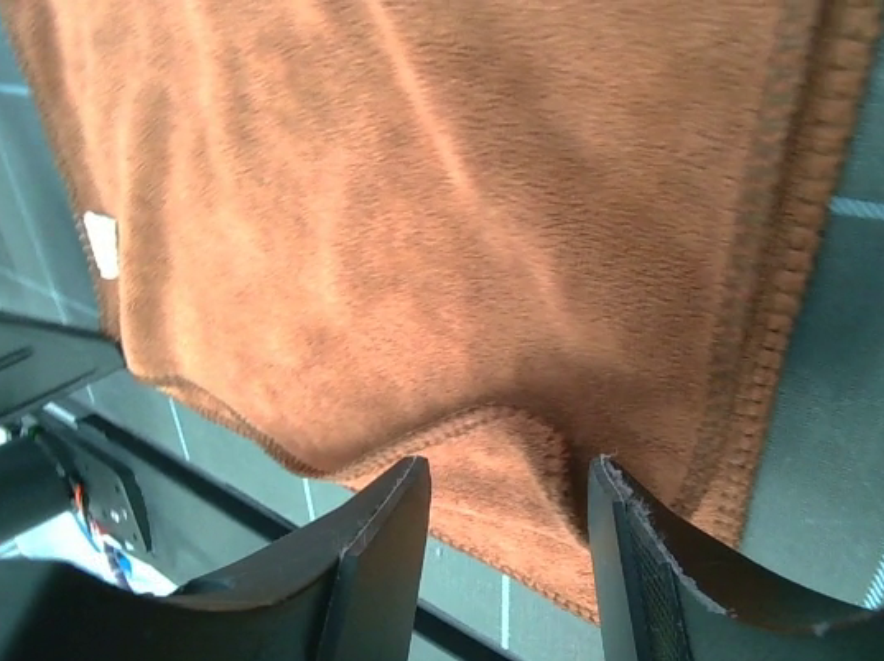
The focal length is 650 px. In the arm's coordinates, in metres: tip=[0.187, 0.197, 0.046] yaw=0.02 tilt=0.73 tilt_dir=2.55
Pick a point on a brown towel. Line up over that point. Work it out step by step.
Brown towel: pixel (499, 239)
Spot straight below the gripper: (559, 431)
Offset right in the picture: about -0.020 m
Offset up in the picture: about 0.046 m
Picture right, in the arm's axes = (cos(yaw), sin(yaw)) = (cos(0.02), sin(0.02)) = (1.000, 0.020)
Picture up, in the arm's axes = (-sin(yaw), cos(yaw)) = (-0.020, 1.000)
Move = offset right * picture right + offset up * picture up = -0.020 * (1.000, 0.020) + 0.046 * (-0.020, 1.000) = (-0.021, 0.046) m
Goal = tip + move = (0.187, 0.197) + (-0.021, 0.046) = (0.166, 0.243) m
Length of the move = sqrt((-0.021)^2 + 0.046^2) = 0.051 m
Lined up before the move (within 0.02 m)? 0.051 >= 0.02, so no
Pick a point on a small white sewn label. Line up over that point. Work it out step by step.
Small white sewn label: pixel (99, 226)
Spot straight below the gripper: (559, 431)
Offset right in the picture: about -0.228 m
Offset up in the picture: about 0.023 m
Picture right, in the arm's axes = (cos(yaw), sin(yaw)) = (cos(0.02), sin(0.02)) = (1.000, 0.020)
Picture up, in the arm's axes = (-sin(yaw), cos(yaw)) = (-0.020, 1.000)
Move = offset right * picture right + offset up * picture up = -0.228 * (1.000, 0.020) + 0.023 * (-0.020, 1.000) = (-0.228, 0.018) m
Goal = tip + move = (0.187, 0.197) + (-0.228, 0.018) = (-0.041, 0.215) m
Length of the move = sqrt((-0.228)^2 + 0.018^2) = 0.229 m
Lined up before the move (within 0.02 m)? 0.229 >= 0.02, so no
